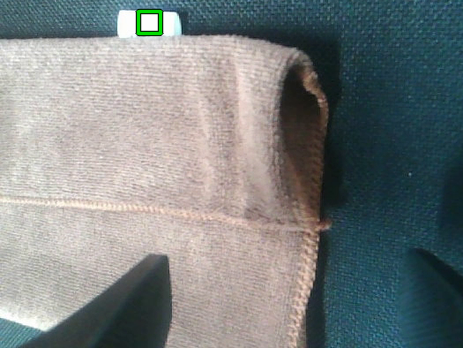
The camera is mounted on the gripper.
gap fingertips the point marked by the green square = 4.2 inches
